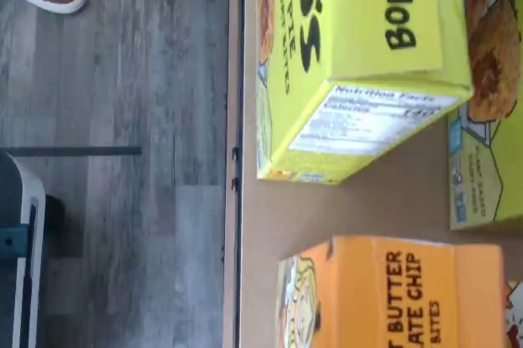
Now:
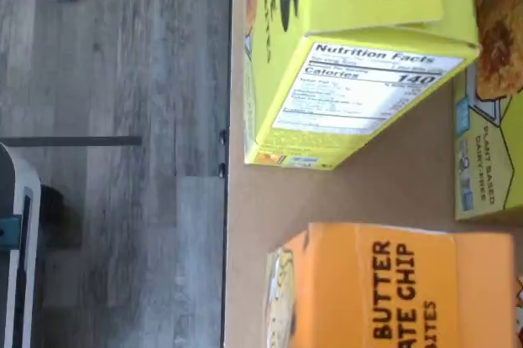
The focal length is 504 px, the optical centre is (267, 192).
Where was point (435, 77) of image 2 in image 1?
[434, 111]
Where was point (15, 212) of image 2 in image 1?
[22, 221]
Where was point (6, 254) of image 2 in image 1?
[13, 262]
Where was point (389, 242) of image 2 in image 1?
[400, 252]
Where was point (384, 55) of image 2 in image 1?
[392, 95]
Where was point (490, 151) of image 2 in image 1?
[481, 168]
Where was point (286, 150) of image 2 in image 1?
[298, 168]
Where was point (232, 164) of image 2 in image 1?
[245, 179]
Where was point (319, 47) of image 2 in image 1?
[338, 88]
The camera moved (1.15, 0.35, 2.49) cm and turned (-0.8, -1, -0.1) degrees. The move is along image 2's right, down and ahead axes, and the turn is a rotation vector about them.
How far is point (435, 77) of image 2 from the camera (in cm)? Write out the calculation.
Match in image 1: (434, 111)
Lens distortion: small
Corrected for the turn = (434, 111) rotated by (0.8, 1, 0.1) degrees = (444, 104)
Shift in y = 104 - 77 = 27 px
Pixels from centre = 104 - 192 = -88 px
Depth = (focal length * move down - pixels from centre * move ahead) / shift = (504 * 0.35 - (-88) * 2.49) / 27 = (176.4 - (-219.12)) / 27 = 395.52 / 27 = 14.6 cm
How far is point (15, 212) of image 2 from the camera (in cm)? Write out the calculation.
Match in image 1: (22, 221)
Lens distortion: small
Corrected for the turn = (22, 221) rotated by (0.8, 1, 0.1) degrees = (33, 213)
Shift in x = 33 - 15 = 18 px
Pixels from centre = 33 - 267 = -234 px
Depth = (focal length * move right - pixels from centre * move ahead) / shift = (504 * 1.15 - (-234) * 2.49) / 18 = (579.6 - (-582.66)) / 18 = 1162.26 / 18 = 64.6 cm
